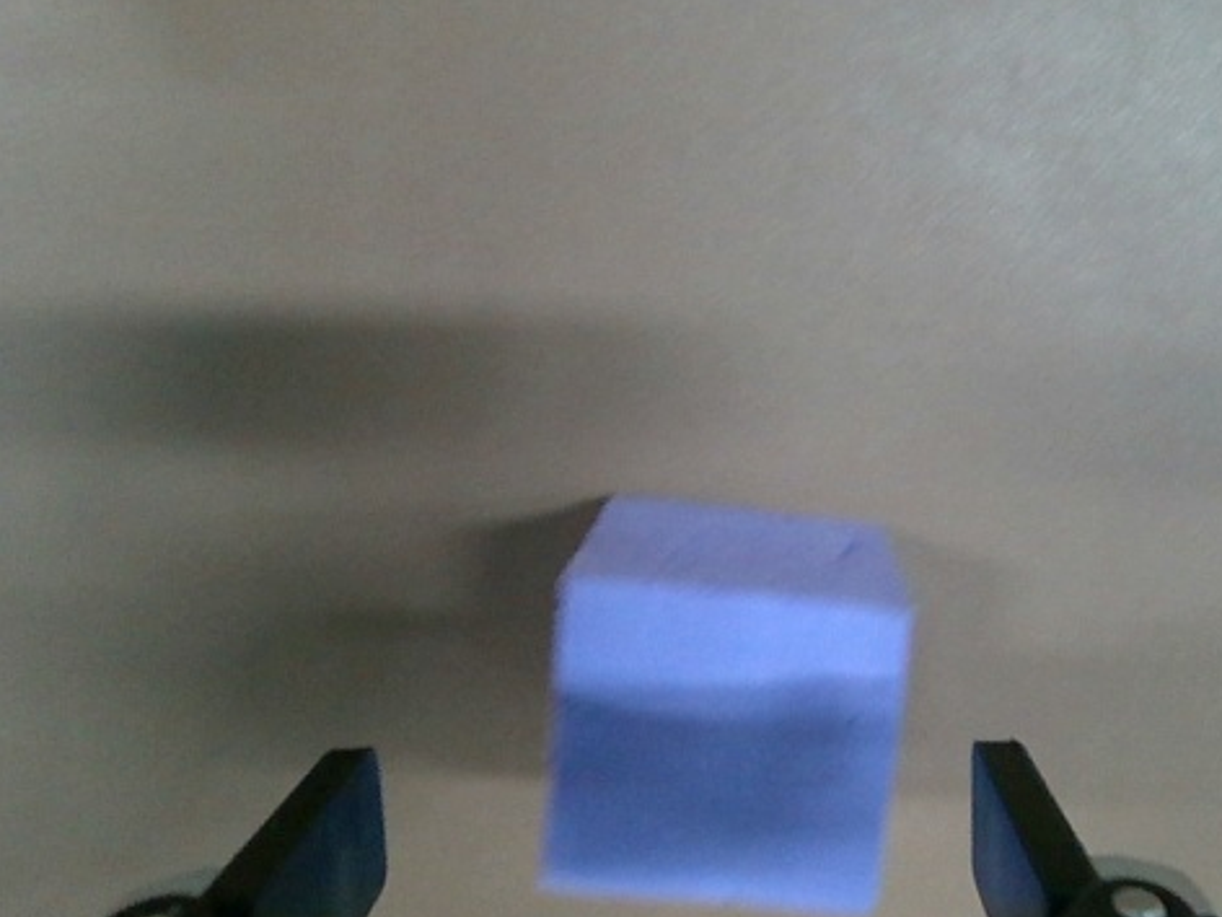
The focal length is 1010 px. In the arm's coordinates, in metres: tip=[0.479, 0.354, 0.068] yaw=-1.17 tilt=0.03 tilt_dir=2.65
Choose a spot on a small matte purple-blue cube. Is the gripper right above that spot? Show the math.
Small matte purple-blue cube: at (731, 641)
Spot straight below the gripper: (682, 747)
Gap right in the image ≈ 0.009 m
Gap up in the image ≈ 0.018 m
Image right, in the arm's axes = (cos(yaw), sin(yaw)) = (cos(-1.17), sin(-1.17)) = (0.390, -0.921)
Image up, in the arm's axes = (-sin(yaw), cos(yaw)) = (0.921, 0.390)
Move = gap right * image right + gap up * image up = 0.009 * (0.390, -0.921) + 0.018 * (0.921, 0.390) = (0.020, -0.001) m
Target = tip + move = (0.479, 0.354) + (0.020, -0.001) = (0.499, 0.353) m
Length of the move = sqrt(0.020^2 + (-0.001)^2) = 0.02002 m
Lined up (within 0.02 m)? 0.02002 >= 0.02, so no
